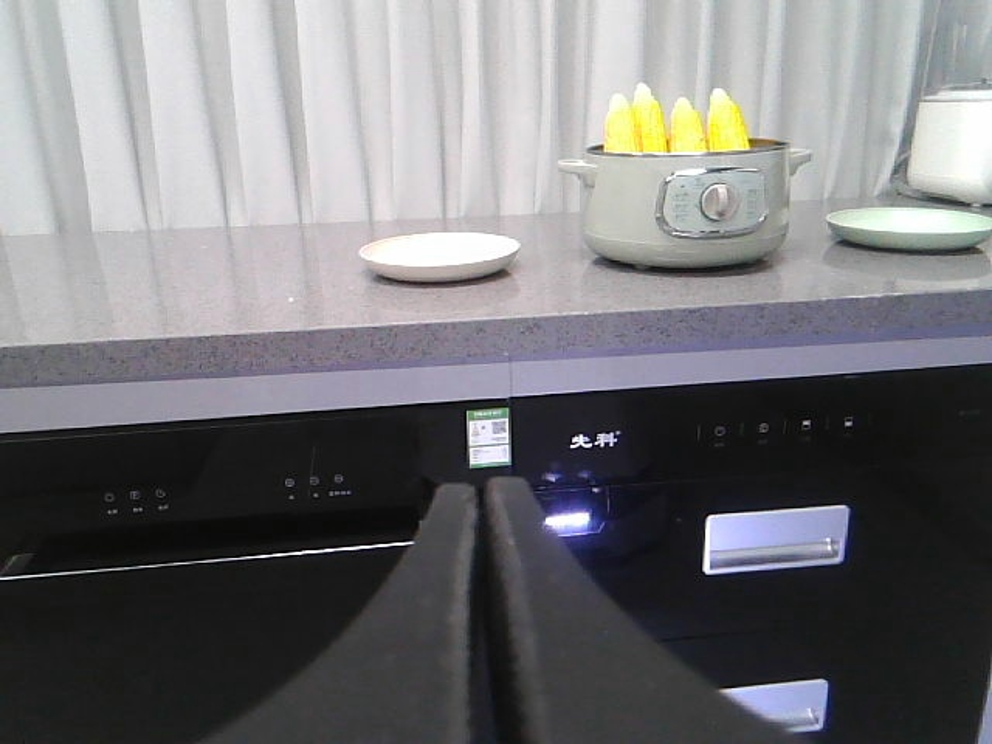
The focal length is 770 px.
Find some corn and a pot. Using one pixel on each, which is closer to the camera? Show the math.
Corn: pixel (648, 120), depth ≈ 99.5 cm
Pot: pixel (673, 210), depth ≈ 84.0 cm
Depths: 84.0 < 99.5
Closer: pot
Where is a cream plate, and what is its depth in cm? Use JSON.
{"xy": [966, 228], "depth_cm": 99.2}
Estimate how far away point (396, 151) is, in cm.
130.5
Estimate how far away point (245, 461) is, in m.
0.78
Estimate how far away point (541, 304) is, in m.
0.79
